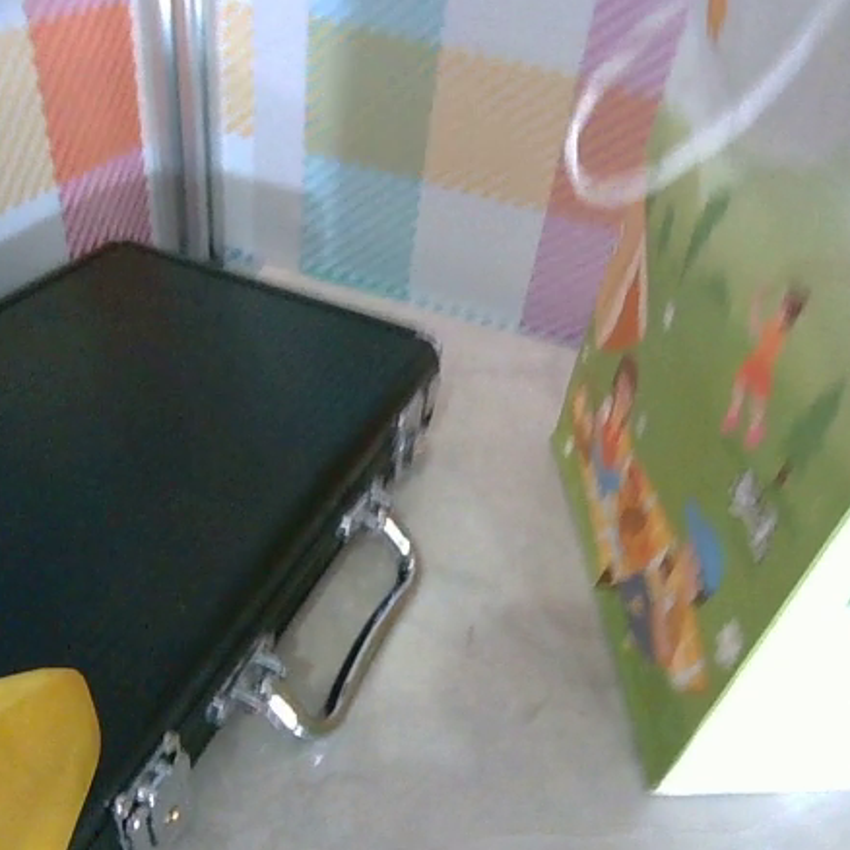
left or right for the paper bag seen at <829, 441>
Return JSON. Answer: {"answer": "right"}
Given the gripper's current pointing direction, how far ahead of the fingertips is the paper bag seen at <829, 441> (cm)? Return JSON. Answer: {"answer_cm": 11.3}
